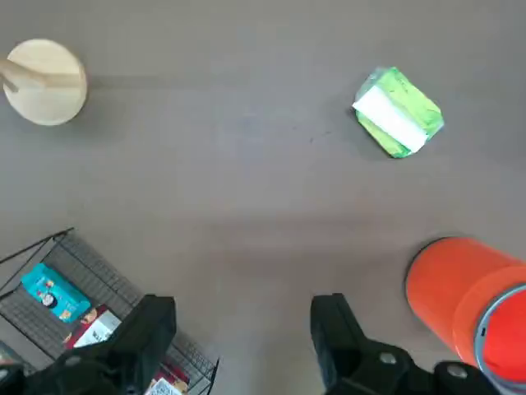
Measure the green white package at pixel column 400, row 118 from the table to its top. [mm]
As it sits, the green white package at pixel column 400, row 118 is 60mm tall.
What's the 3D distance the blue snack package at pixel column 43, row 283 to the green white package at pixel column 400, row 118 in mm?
Going straight from the blue snack package at pixel column 43, row 283 to the green white package at pixel column 400, row 118 covers 698mm.
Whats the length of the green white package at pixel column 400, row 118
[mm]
From one end to the other, the green white package at pixel column 400, row 118 is roughly 144mm.
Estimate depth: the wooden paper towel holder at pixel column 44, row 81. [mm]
The wooden paper towel holder at pixel column 44, row 81 has a depth from the camera of 565mm.
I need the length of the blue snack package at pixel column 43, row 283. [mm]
Taking its longest dimension, the blue snack package at pixel column 43, row 283 measures about 121mm.
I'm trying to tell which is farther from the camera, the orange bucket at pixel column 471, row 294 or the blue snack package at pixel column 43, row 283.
Comparing the orange bucket at pixel column 471, row 294 with the blue snack package at pixel column 43, row 283, the object at greater depth is the blue snack package.
